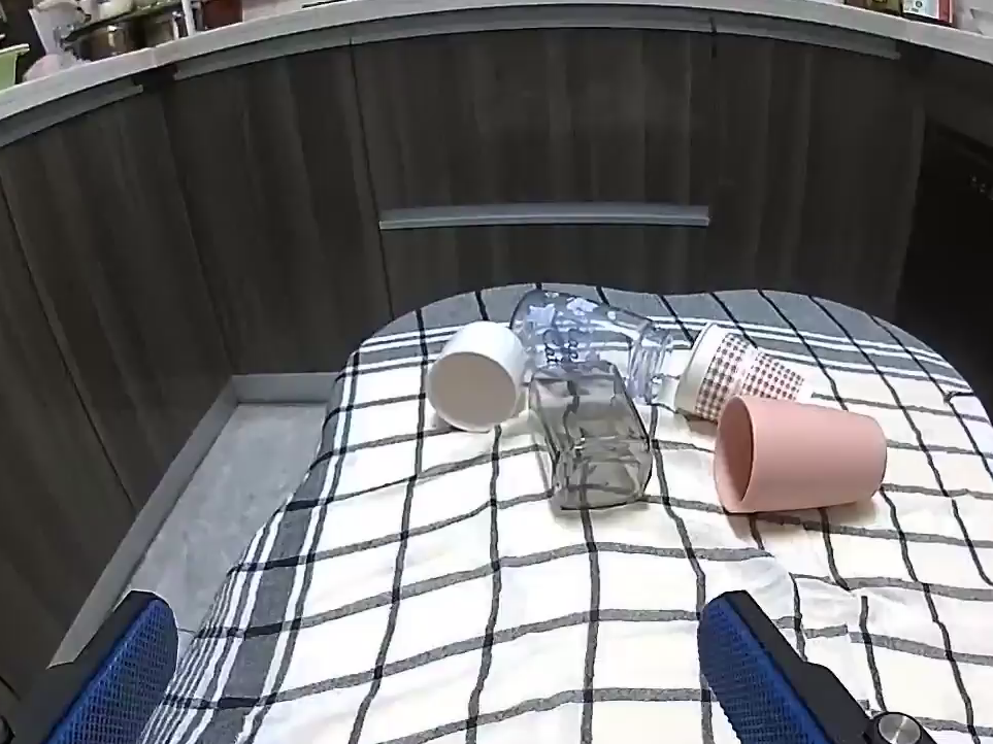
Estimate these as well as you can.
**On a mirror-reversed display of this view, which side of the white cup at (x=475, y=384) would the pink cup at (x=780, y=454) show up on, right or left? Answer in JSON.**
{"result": "left"}

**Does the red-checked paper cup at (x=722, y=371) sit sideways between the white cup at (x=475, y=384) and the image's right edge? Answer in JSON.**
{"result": "yes"}

